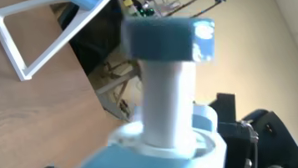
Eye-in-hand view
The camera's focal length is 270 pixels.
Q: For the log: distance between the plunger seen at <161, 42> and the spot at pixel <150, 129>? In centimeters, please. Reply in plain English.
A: Straight-line distance, the plunger seen at <161, 42> to the spot at pixel <150, 129>: 2.4 centimeters.
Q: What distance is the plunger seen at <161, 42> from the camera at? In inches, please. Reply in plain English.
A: Along the camera's viewing axis, the plunger seen at <161, 42> is 2.3 inches out.
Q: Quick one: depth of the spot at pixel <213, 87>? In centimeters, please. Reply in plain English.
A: From the viewpoint of this photo, the spot at pixel <213, 87> is 411.1 centimeters away.
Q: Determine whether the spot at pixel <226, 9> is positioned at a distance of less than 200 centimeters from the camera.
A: No.
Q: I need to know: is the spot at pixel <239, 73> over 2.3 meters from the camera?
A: Yes.
